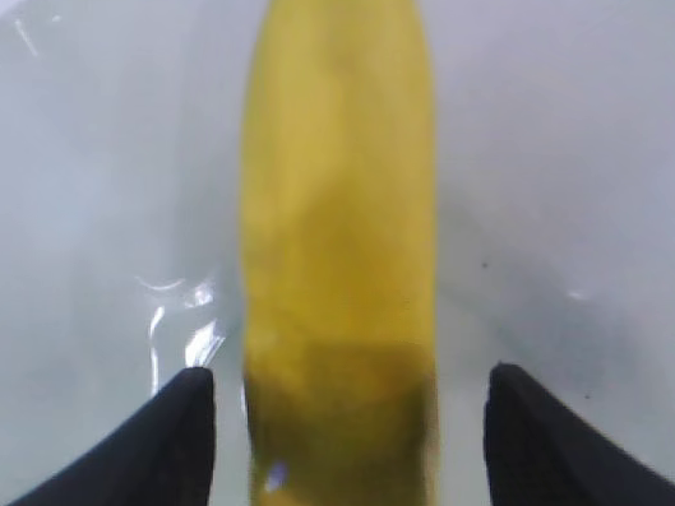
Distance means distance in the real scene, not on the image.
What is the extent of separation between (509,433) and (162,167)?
10.7 cm

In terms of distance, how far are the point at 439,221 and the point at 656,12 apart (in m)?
0.078

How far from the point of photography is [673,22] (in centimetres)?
16.0

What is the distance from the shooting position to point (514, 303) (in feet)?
0.492

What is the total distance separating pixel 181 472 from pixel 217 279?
6.6 cm

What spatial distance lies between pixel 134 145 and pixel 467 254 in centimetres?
8.9

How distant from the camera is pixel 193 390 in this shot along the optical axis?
0.344 feet

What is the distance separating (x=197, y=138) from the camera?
16.2 centimetres

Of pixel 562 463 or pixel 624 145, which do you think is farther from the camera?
pixel 624 145

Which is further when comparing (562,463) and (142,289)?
(142,289)

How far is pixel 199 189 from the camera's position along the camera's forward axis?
161 millimetres

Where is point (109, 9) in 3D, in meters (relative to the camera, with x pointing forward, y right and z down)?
(0.165, -0.060, -0.064)

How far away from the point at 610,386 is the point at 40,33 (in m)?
0.167

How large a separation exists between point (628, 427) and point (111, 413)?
12.1 cm

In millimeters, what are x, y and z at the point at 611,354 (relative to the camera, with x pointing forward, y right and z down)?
(147, 64, 24)

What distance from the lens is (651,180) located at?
0.503ft

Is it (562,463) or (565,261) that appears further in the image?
(565,261)

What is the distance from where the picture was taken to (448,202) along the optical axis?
154mm

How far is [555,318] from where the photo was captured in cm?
14.8

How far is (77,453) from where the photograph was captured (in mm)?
149

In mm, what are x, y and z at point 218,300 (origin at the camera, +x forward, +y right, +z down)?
(159, -30, 12)
